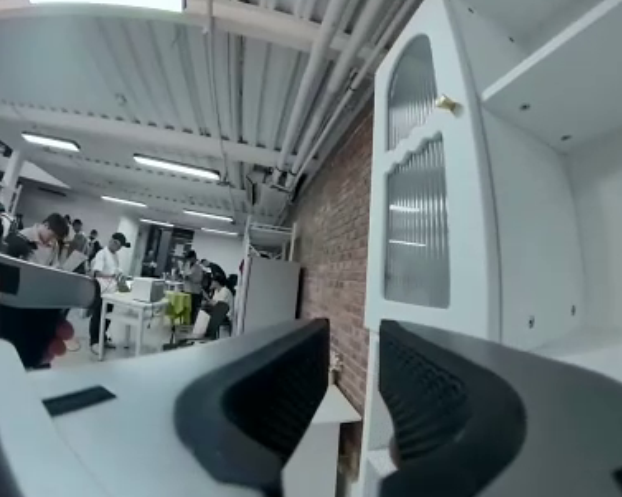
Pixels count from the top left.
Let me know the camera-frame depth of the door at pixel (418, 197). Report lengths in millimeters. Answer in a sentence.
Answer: The distance between the lens and the door at pixel (418, 197) is 355 millimeters.
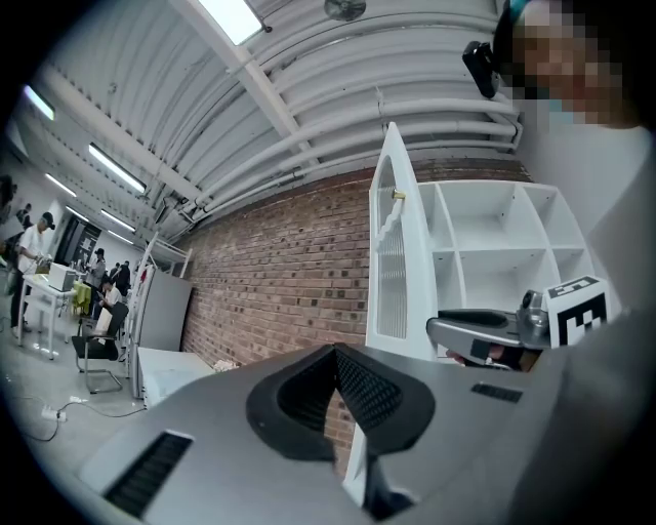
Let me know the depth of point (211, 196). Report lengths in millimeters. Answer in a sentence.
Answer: The distance between the lens and point (211, 196) is 1690 millimeters.
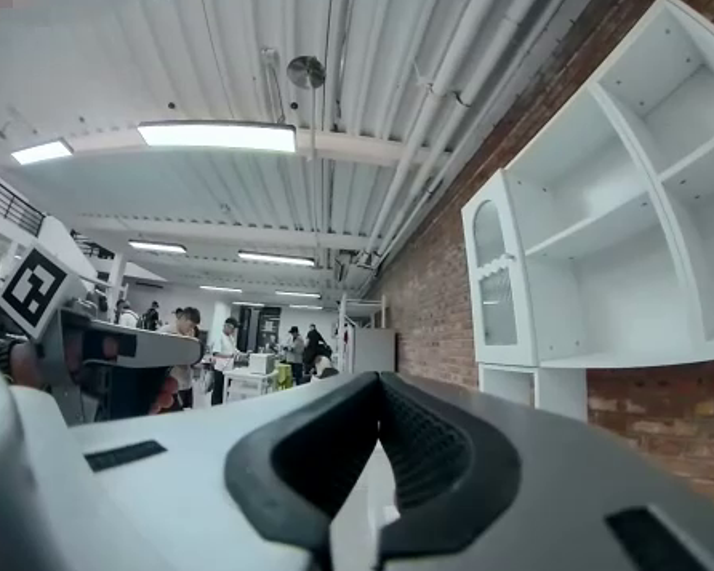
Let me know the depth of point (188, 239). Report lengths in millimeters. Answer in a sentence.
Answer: The distance between the lens and point (188, 239) is 3450 millimeters.
